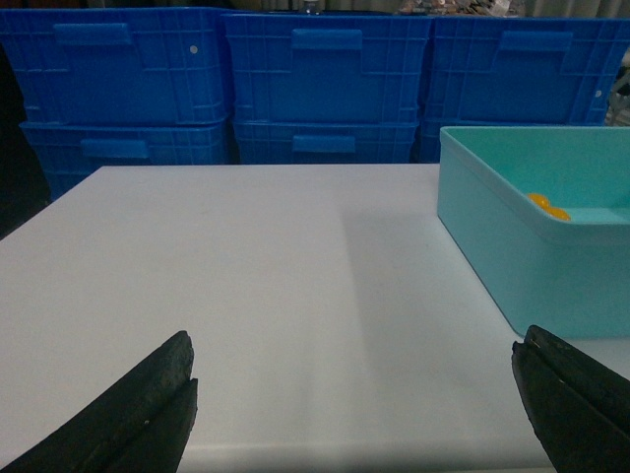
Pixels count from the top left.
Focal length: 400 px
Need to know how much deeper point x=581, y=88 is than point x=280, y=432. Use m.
0.405 metres
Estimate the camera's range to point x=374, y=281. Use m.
0.361 metres
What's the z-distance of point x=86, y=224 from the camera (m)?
0.458 metres
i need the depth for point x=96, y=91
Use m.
0.585 metres
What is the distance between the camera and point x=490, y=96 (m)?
0.647 metres
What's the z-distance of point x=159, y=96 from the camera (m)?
0.585 metres
